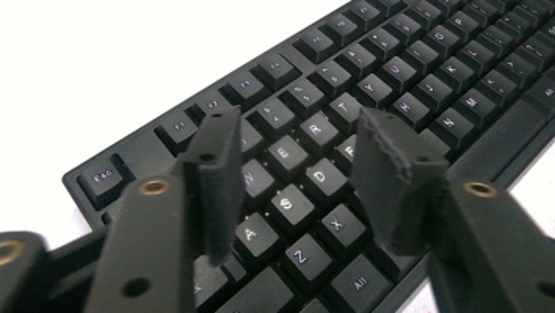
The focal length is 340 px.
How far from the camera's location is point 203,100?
0.519 feet

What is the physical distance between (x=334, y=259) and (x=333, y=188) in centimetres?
2.8

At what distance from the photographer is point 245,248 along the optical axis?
0.415ft

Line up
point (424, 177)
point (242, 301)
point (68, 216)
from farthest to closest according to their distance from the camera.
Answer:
1. point (68, 216)
2. point (242, 301)
3. point (424, 177)

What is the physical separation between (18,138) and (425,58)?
211mm

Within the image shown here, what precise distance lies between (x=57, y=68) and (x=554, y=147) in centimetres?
27.4

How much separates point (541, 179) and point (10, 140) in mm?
265

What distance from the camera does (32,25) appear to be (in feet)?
0.690

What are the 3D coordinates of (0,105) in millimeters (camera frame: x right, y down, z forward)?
(-146, -27, 179)

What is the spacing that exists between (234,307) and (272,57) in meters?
0.119

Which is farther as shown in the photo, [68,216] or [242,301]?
[68,216]

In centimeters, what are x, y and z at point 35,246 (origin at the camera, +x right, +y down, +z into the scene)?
(-4.4, 1.6, 6.0)

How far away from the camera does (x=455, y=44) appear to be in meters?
0.184

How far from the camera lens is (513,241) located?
6.1 cm

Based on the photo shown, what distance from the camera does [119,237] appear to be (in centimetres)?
6.3

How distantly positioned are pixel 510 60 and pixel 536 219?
0.274ft

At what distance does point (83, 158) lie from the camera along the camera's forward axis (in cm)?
16.4

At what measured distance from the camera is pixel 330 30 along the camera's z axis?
0.187m

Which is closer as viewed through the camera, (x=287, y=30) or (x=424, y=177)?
(x=424, y=177)

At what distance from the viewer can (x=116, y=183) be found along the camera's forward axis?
0.451 ft

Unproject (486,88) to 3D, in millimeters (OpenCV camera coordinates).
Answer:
(105, -34, 171)

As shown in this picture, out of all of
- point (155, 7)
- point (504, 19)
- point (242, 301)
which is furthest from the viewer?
point (155, 7)

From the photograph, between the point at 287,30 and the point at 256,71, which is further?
the point at 287,30
